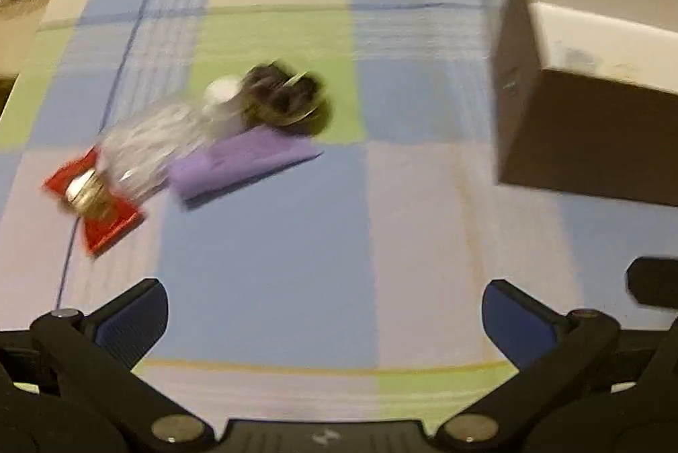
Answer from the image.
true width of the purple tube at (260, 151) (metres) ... 0.033
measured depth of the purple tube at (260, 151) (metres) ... 0.362
